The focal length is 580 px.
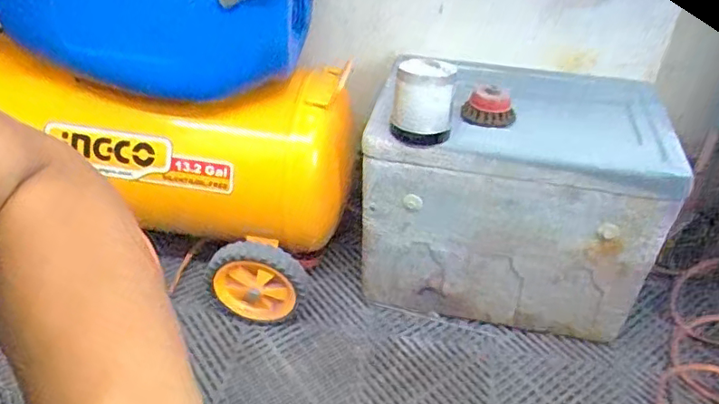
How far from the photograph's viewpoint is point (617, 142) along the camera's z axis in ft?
2.871

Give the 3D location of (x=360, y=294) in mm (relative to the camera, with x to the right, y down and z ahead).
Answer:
(2, 156, 965)

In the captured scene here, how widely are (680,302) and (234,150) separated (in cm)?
78.5

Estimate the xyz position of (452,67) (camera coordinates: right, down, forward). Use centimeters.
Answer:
(11.9, -17.3, 73.7)

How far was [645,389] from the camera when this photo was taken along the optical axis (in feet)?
2.769

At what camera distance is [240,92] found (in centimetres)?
85.7

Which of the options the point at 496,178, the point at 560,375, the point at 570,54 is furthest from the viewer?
the point at 570,54

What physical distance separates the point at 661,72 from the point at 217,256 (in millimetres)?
810

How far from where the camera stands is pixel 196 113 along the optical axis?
867 millimetres

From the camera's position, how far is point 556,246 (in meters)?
0.816

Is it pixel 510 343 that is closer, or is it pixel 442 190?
pixel 442 190

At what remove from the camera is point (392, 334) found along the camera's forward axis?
3.045ft

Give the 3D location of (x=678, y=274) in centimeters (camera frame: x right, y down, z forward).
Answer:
(55.4, 12.7, 99.7)

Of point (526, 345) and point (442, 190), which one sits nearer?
point (442, 190)

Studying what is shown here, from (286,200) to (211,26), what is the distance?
0.892 feet

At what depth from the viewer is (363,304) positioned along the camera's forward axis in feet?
3.160

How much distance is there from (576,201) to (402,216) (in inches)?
9.37

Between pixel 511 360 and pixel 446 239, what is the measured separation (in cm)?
22.0

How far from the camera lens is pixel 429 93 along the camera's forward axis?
2.386 feet

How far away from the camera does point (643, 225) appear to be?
0.766 m

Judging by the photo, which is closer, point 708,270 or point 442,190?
point 442,190

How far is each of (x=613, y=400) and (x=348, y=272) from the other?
0.461m

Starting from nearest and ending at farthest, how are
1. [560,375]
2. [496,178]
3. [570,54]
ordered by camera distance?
[496,178], [560,375], [570,54]
